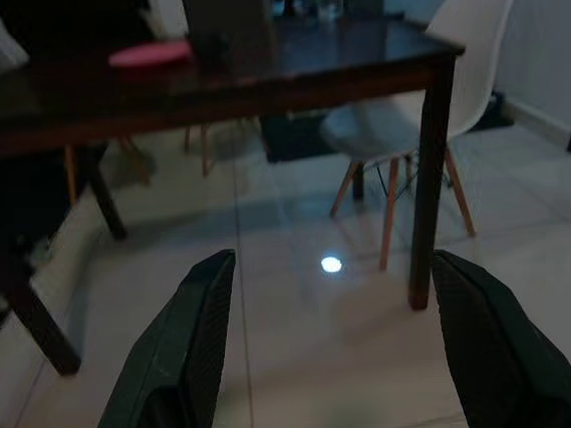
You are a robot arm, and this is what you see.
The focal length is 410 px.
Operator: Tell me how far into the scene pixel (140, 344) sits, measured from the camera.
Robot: Roughly 3.0 in
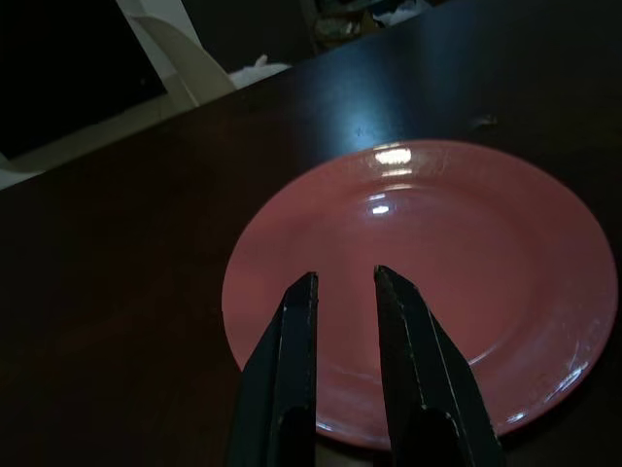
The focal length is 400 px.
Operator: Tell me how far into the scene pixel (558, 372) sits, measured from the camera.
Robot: Roughly 6.4 in
